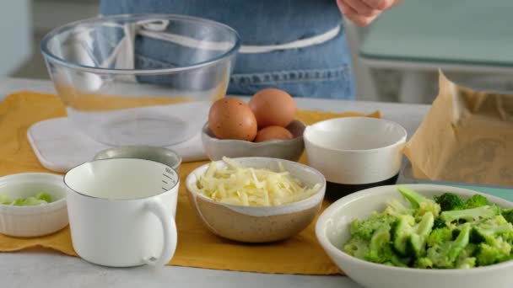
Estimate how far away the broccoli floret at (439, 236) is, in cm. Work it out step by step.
Edges: (427, 239), (452, 233)
Physical size ≈ 2.1 cm
Size in pixels = √((452 - 427)² + (239 - 233)²) = 26 px
Focal length ≈ 1300 px
Distance = focal length × physical size / size in pixels = 1300 × 2.1 / 26 = 105.0 cm
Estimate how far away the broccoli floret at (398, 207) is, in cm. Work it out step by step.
Edges: (386, 204), (412, 214)
Physical size ≈ 2.4 cm
Size in pixels = √((412 - 386)² + (214 - 204)²) = 28 px
Distance = focal length × physical size / size in pixels = 1300 × 2.4 / 28 = 111.4 cm
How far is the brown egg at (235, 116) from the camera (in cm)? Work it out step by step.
Edges: (207, 121), (257, 121)
Physical size ≈ 4.8 cm
Size in pixels = 257 - 207 = 50 px
Distance = focal length × physical size / size in pixels = 1300 × 4.8 / 50 = 124.8 cm
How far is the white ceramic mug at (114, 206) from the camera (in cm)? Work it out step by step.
Edges: (66, 206), (177, 206)
Physical size ≈ 9.4 cm
Size in pixels = 177 - 66 = 111 px
Distance = focal length × physical size / size in pixels = 1300 × 9.4 / 111 = 110.1 cm
